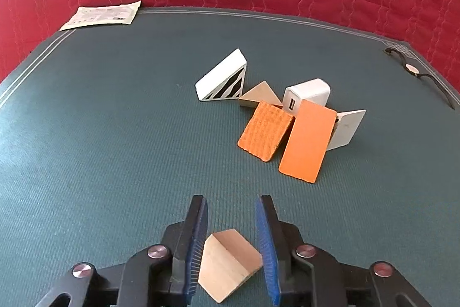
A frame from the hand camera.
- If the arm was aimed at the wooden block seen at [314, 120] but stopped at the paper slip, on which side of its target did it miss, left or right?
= left
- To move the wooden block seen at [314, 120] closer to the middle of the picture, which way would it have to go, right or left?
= left
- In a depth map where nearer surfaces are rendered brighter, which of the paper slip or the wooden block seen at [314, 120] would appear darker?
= the paper slip
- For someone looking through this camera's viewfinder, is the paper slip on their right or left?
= left
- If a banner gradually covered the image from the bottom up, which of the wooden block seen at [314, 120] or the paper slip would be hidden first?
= the wooden block
